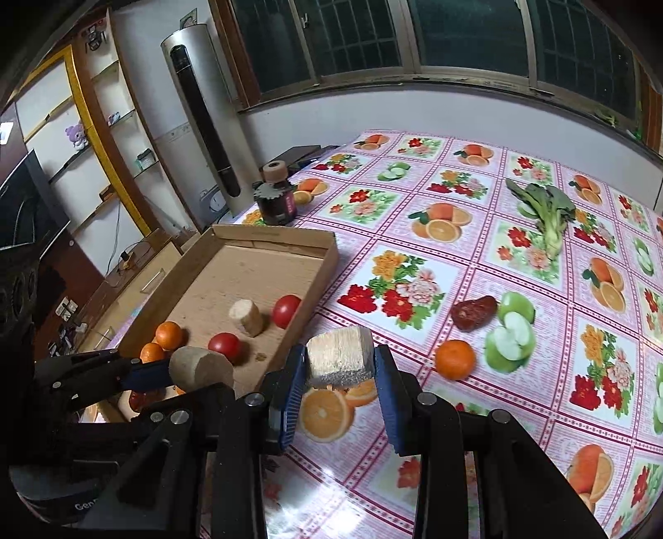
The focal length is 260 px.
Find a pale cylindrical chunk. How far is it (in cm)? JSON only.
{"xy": [340, 355], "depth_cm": 10.6}
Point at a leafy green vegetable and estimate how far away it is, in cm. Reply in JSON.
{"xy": [543, 212], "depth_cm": 25.2}
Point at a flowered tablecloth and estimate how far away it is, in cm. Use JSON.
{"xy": [414, 232], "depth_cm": 30.2}
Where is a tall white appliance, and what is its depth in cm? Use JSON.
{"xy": [199, 116], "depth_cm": 127.4}
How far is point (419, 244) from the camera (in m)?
0.286
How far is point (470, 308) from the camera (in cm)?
19.0
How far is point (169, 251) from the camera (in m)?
1.489
